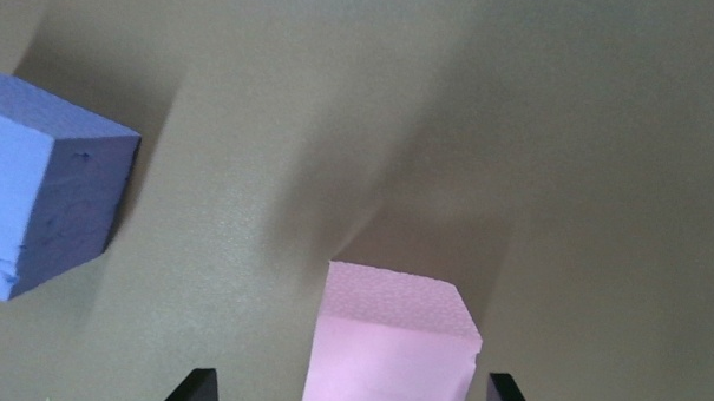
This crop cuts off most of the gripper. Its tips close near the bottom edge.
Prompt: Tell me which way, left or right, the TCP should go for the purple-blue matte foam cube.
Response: Left

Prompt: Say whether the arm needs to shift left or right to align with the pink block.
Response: Right

